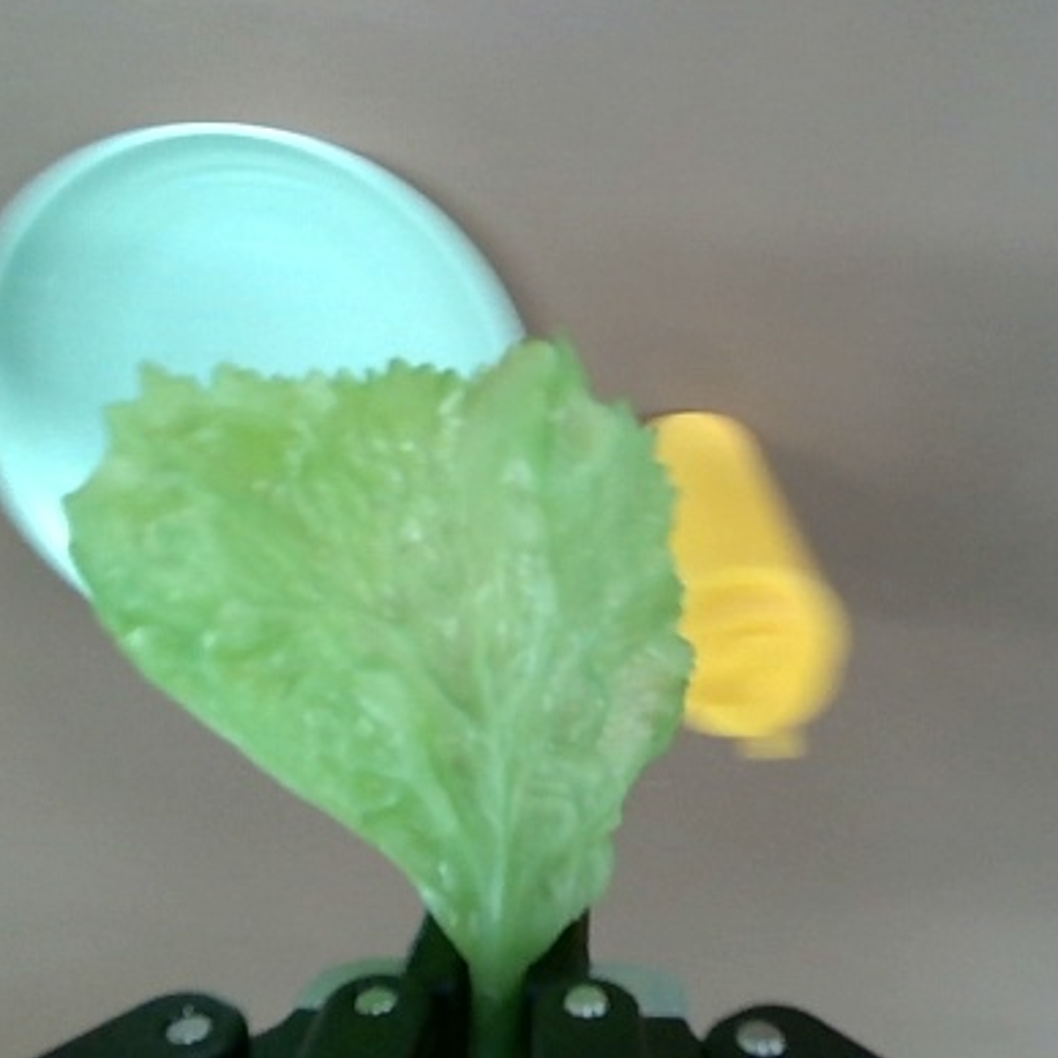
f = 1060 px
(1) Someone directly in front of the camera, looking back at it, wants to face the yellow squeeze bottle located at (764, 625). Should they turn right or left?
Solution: Left
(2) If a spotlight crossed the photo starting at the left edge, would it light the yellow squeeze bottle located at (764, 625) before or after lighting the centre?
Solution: After
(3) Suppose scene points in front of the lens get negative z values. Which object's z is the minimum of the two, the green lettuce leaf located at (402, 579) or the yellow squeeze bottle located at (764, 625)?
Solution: The yellow squeeze bottle
